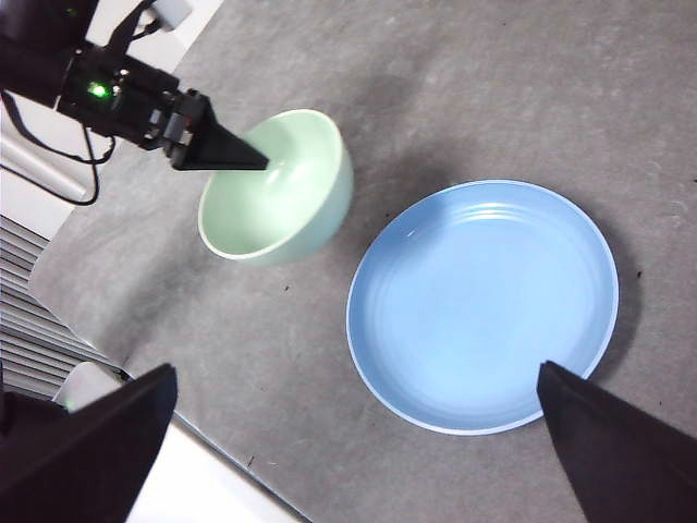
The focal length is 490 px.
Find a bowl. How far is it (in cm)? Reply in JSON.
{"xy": [278, 191], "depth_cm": 43.9}
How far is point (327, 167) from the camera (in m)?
0.414
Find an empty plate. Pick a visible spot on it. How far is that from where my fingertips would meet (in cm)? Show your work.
Where the fingertips would meet: at (361, 378), depth: about 12.3 cm
Empty plate: at (485, 306), depth: about 36.9 cm
Forward = object depth - fingertip depth = 36.9 - 12.3 = 24.6 cm
Right of the fingertips: about 9.5 cm
Down from the fingertips: about 0.5 cm
Distance = sqrt(forward^2 + right^2 + down^2) = sqrt(24.6^2 + 9.5^2 + 0.5^2) = 26.4 cm
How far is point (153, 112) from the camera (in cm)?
36.1
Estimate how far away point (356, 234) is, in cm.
46.9
